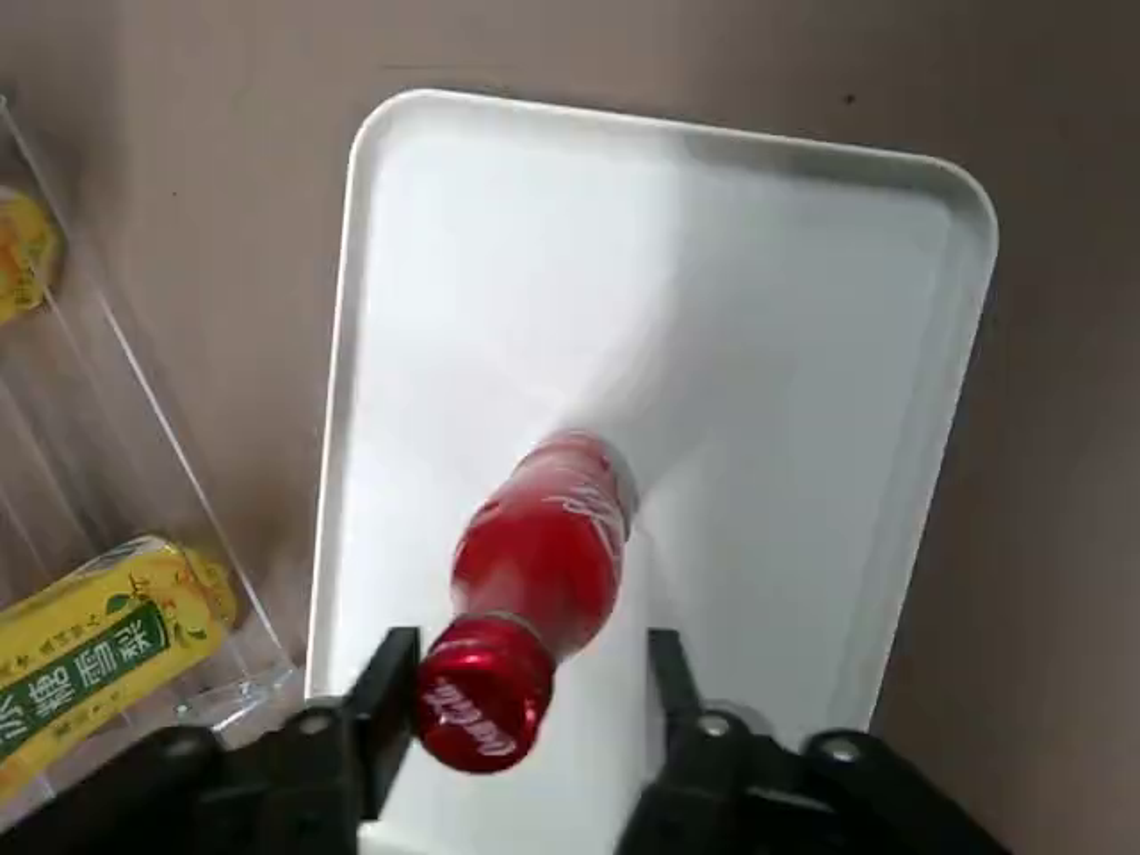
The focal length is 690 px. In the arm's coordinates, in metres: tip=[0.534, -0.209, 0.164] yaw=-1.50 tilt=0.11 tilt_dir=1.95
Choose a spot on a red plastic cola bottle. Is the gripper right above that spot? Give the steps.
Red plastic cola bottle: pixel (537, 574)
Going straight down, the gripper lands at: (536, 661)
Error right in the image ≈ -0.004 m
Error up in the image ≈ 0.011 m
Image right, in the arm's axes = (cos(yaw), sin(yaw)) = (cos(-1.50), sin(-1.50)) = (0.071, -0.997)
Image up, in the arm's axes = (-sin(yaw), cos(yaw)) = (0.997, 0.071)
Move = error right × image right + error up × image up = -0.004 × (0.071, -0.997) + 0.011 × (0.997, 0.071) = (0.011, 0.005) m
Goal = tip + move = (0.534, -0.209) + (0.011, 0.005) = (0.545, -0.204) m
Length of the move = √(0.011² + 0.005²) = 0.012 m
Lined up (within 0.02 m)? 0.012 < 0.02, so yes
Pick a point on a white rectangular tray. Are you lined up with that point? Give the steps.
White rectangular tray: pixel (750, 307)
Going straight down, the gripper lands at: (536, 661)
Error right in the image ≈ 0.066 m
Error up in the image ≈ 0.083 m
Image right, in the arm's axes = (cos(yaw), sin(yaw)) = (cos(-1.50), sin(-1.50)) = (0.071, -0.997)
Image up, in the arm's axes = (-sin(yaw), cos(yaw)) = (0.997, 0.071)
Move = error right × image right + error up × image up = 0.066 × (0.071, -0.997) + 0.083 × (0.997, 0.071) = (0.087, -0.060) m
Goal = tip + move = (0.534, -0.209) + (0.087, -0.060) = (0.621, -0.269) m
Length of the move = √(0.087² + (-0.060)²) = 0.106 m
Lined up (within 0.02 m)? 0.106 ≥ 0.02, so no
